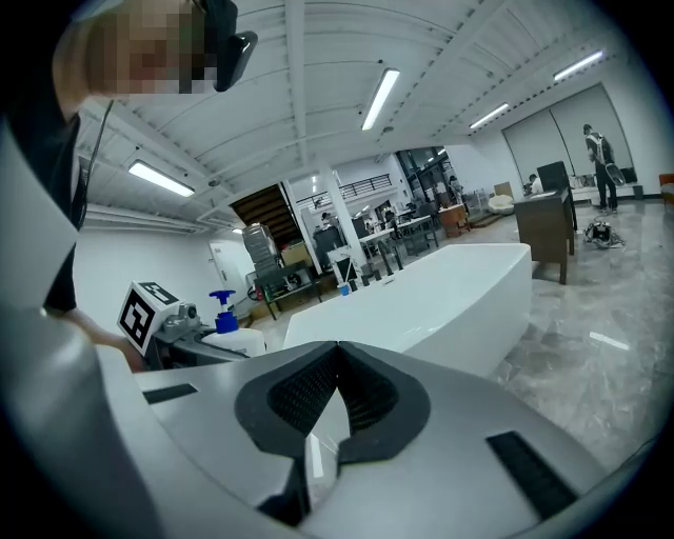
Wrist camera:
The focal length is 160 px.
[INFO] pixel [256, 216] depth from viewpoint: 4.009 m
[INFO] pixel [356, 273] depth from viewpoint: 3.058 m
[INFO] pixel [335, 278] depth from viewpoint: 3.529 m
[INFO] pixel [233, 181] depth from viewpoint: 2.814 m
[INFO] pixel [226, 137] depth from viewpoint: 1.655 m
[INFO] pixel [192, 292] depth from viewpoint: 2.922 m
